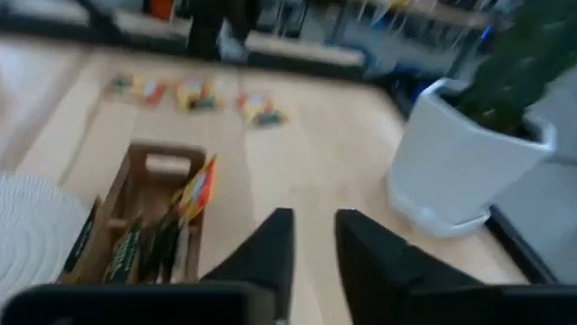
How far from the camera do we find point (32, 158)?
1.079 ft

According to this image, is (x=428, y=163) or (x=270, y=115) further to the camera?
(x=270, y=115)

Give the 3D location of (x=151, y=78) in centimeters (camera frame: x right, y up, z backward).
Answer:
(-21.3, 13.1, -50.4)

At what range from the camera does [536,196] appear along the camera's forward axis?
82.89 inches

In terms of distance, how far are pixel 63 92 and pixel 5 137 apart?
107mm

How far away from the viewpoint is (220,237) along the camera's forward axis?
1.031 ft

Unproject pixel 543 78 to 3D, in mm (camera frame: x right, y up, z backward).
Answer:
(235, 78, -304)

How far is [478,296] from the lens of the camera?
0.040 meters

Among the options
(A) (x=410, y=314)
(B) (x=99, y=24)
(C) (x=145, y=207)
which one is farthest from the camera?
(B) (x=99, y=24)

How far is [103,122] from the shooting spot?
39.9 cm

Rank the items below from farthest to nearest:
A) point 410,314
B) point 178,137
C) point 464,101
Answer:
1. point 178,137
2. point 464,101
3. point 410,314

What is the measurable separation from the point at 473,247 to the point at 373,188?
0.133m

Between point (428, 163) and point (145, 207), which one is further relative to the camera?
point (428, 163)

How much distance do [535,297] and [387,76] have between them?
704 mm

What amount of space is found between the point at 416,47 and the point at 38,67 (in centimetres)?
355.4

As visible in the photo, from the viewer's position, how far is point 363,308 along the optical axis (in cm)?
7.8

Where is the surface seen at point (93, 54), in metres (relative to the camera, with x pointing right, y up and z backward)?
(-0.314, 0.173, -0.518)

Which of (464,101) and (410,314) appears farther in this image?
(464,101)

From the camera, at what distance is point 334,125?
53.1cm

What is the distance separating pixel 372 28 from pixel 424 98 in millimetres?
3425

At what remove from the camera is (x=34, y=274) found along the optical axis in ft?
0.795

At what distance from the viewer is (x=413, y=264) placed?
6.6 centimetres

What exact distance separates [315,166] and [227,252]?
0.588ft
